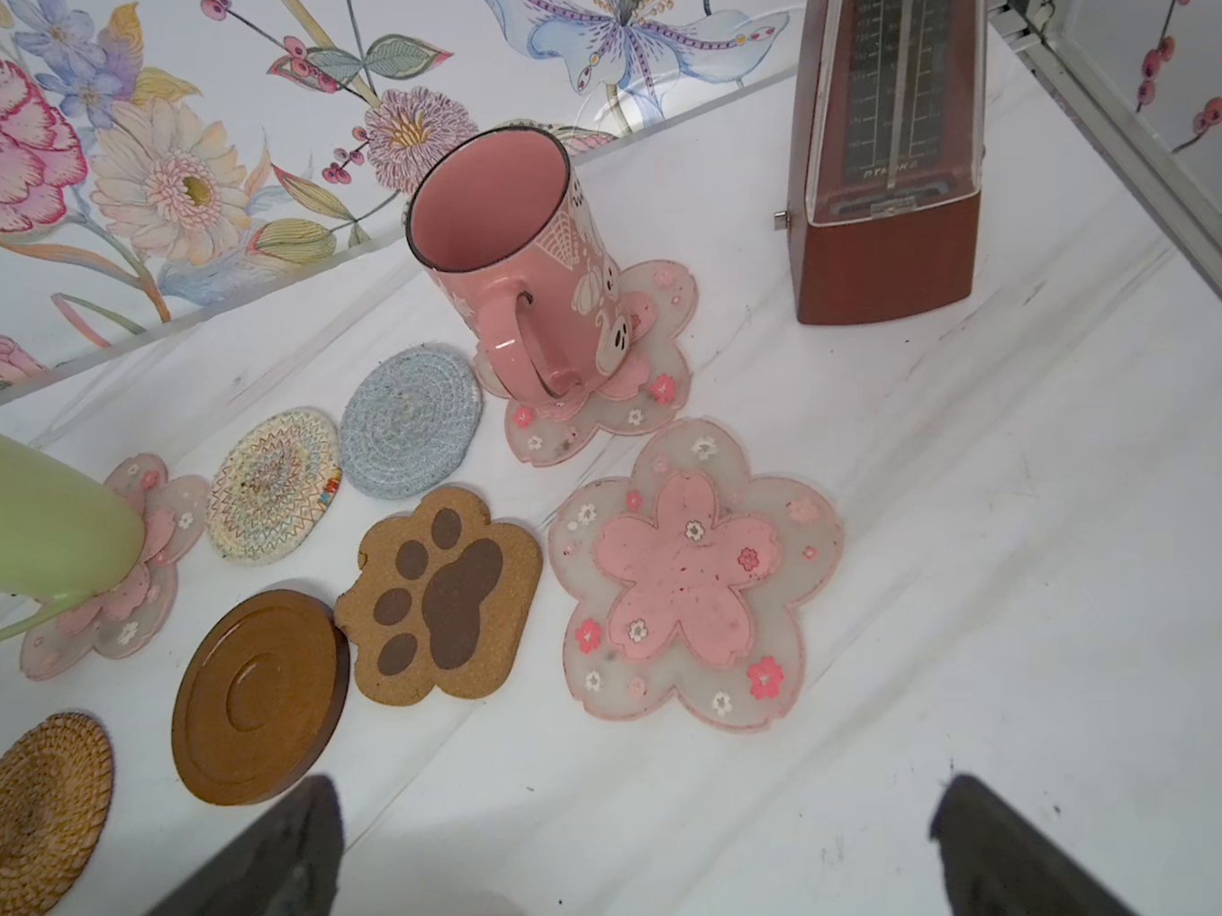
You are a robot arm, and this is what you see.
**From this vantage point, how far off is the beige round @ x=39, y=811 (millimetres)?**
355 millimetres

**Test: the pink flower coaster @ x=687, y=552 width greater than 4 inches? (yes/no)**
yes

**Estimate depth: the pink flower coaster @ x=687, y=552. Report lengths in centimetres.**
31.6 centimetres

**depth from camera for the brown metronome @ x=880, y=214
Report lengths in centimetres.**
29.0 centimetres

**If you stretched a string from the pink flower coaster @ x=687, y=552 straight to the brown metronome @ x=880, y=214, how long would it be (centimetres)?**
18.1 centimetres

